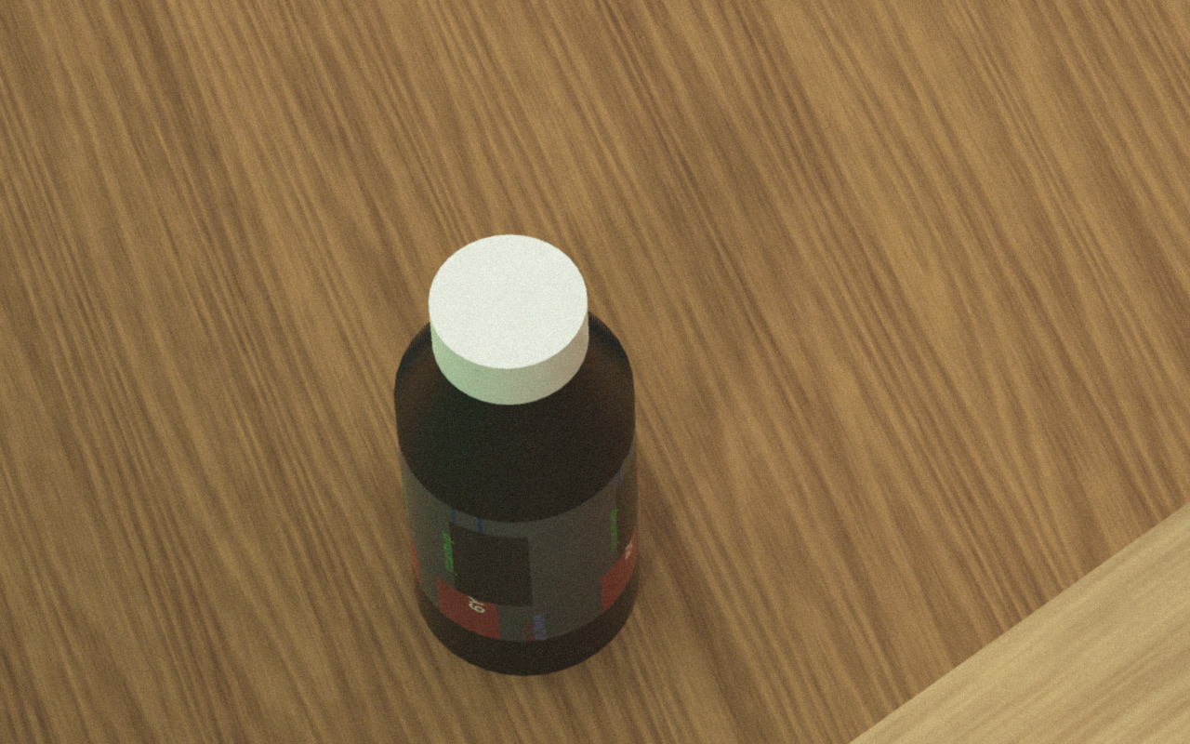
Question: Need depth of the surface at (530,324) from the camera. Reply in plain English.
Answer: The surface at (530,324) sits 89.6cm from the camera.

Question: How far do you reckon the surface at (618,458) is from the surface at (457,512)? Reply in plain English.
Answer: distance from the surface at (618,458) to the surface at (457,512) is roughly 3.3cm

Question: Checking: how far is the surface at (618,458) from my camera right now? Reply in plain English.
Answer: The distance from the camera to the surface at (618,458) is 92.5cm.

Question: please estimate depth for the bottle located at (519,462)
Reply in plain English.
Answer: The scene depth at the bottle located at (519,462) is 91.0cm.

Question: Is the surface at (546,689) more distant from the camera than 200cm? True or false?
Answer: False

Question: How far from the camera would you say the surface at (457,512) is? Reply in plain English.
Answer: Along the camera's viewing axis, the surface at (457,512) is 92.5cm out.

Question: How far off is the surface at (574,410) from whoever took this picture? Reply in plain English.
Answer: From the viewpoint of this photo, the surface at (574,410) is 90.9cm away.

